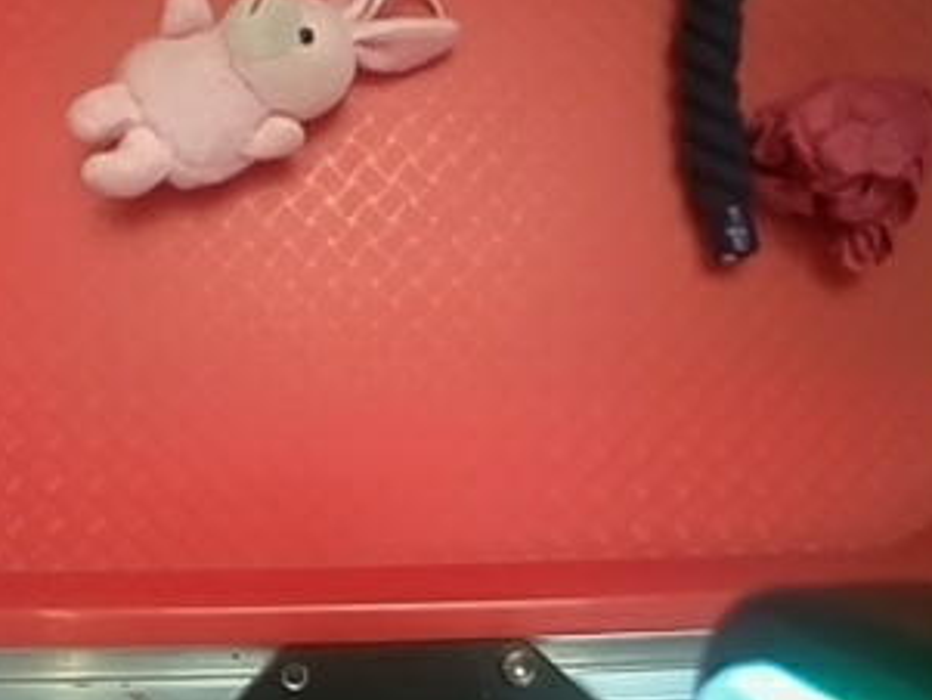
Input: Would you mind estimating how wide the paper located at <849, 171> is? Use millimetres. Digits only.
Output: 48
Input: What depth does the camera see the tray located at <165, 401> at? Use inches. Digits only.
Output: 11.4
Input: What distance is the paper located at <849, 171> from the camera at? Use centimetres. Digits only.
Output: 26.0
